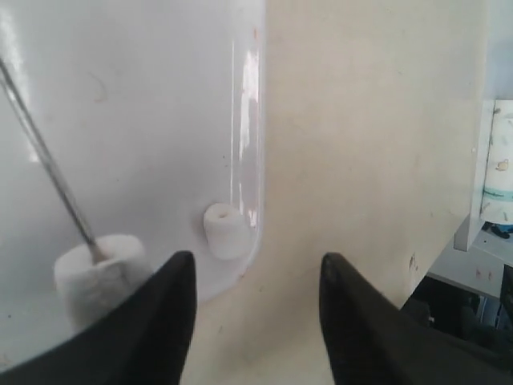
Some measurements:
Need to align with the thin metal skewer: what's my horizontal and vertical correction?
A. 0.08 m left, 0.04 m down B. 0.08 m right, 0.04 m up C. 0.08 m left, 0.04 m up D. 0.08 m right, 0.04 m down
C.
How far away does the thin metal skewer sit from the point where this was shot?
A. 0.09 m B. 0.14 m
B.
